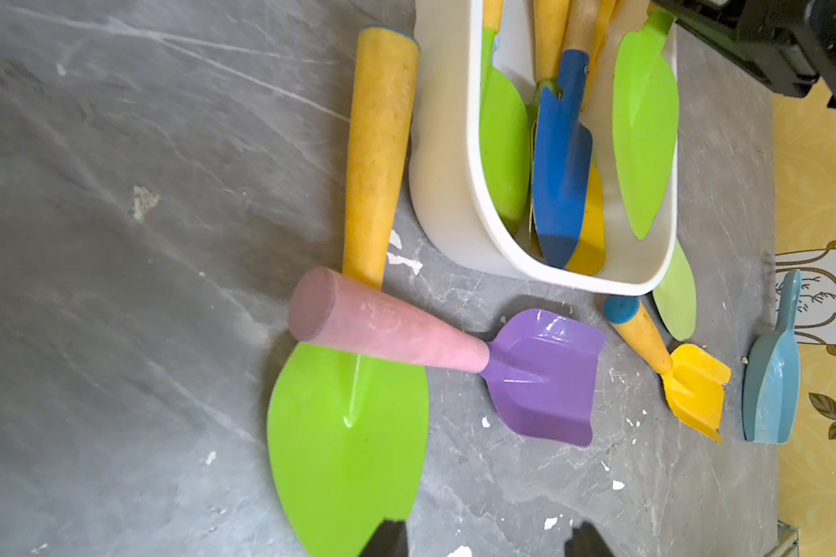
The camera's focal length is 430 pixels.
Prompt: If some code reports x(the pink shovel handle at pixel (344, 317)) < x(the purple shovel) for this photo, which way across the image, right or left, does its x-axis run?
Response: Right.

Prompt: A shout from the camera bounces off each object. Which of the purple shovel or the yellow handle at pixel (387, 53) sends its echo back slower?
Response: The purple shovel.

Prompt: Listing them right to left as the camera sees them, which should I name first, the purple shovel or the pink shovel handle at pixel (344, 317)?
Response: The purple shovel.

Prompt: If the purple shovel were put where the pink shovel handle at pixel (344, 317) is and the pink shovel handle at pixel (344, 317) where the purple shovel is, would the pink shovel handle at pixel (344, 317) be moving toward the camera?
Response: No.

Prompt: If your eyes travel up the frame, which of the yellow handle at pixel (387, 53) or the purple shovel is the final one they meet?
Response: The yellow handle.

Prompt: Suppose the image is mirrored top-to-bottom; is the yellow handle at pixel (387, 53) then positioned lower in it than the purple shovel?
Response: Yes.

